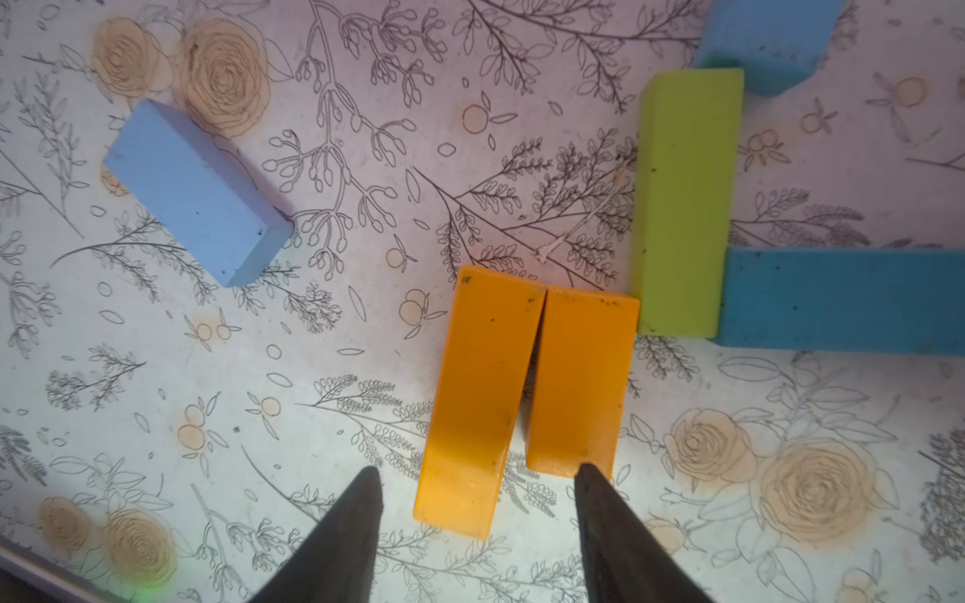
sideways move to the loose blue block @ (192, 192) (cm): 10.1 to the left
end effector advance needed to reach the loose blue block @ (192, 192) (cm): 5.8
the loose blue block @ (192, 192) vert. offset from the gripper axis, wrist cam (cm): 6.5 up
